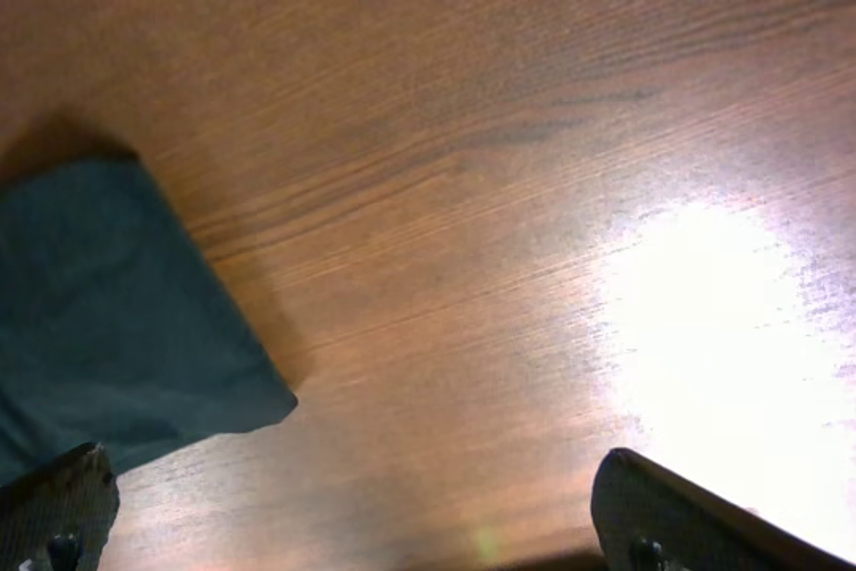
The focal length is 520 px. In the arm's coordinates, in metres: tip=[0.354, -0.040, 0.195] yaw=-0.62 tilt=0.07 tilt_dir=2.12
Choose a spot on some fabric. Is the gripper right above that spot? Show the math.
Fabric: at (53, 335)
Spot straight below the gripper: (380, 202)
Error right in the image ~ -0.192 m
Error up in the image ~ -0.077 m
Image right, in the arm's axes = (cos(yaw), sin(yaw)) = (cos(-0.62), sin(-0.62)) = (0.814, -0.581)
Image up, in the arm's axes = (-sin(yaw), cos(yaw)) = (0.581, 0.814)
Move = error right * image right + error up * image up = -0.192 * (0.814, -0.581) + (-0.077) * (0.581, 0.814) = (-0.201, 0.049) m
Target = tip + move = (0.354, -0.040) + (-0.201, 0.049) = (0.153, 0.009) m
Length of the move = sqrt((-0.201)**2 + 0.049**2) = 0.207 m
Lined up (within 0.02 m)? 0.207 >= 0.02, so no
